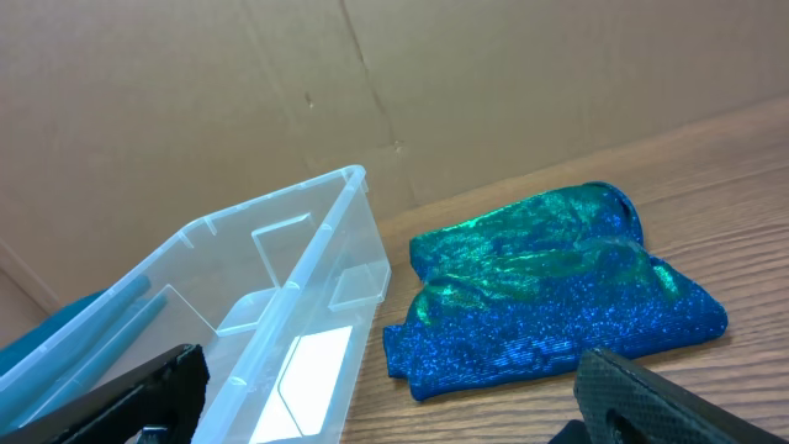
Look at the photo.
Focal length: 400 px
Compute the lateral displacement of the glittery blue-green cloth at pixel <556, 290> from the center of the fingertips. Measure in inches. Roughly 5.2 in right for the glittery blue-green cloth at pixel <556, 290>.
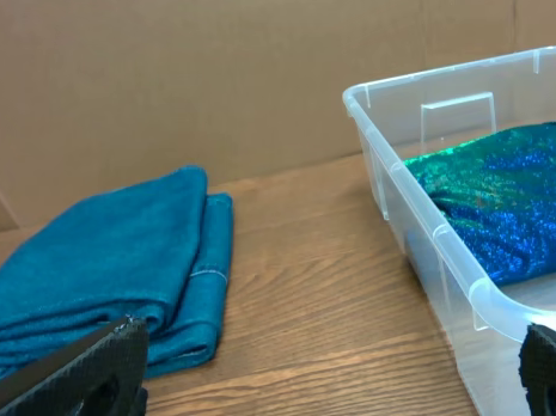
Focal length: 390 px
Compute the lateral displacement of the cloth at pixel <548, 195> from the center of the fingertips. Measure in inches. Roughly 7.5 in right for the cloth at pixel <548, 195>.
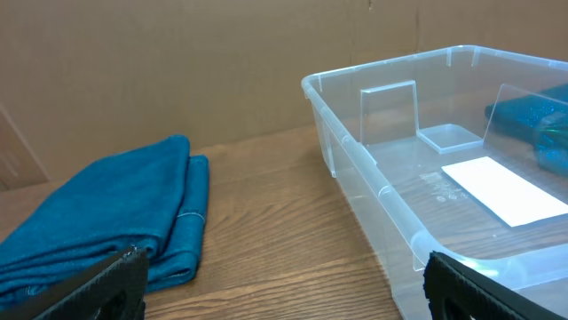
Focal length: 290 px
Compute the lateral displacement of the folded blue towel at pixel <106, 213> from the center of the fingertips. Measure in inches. Roughly 8.8 in left for the folded blue towel at pixel <106, 213>.
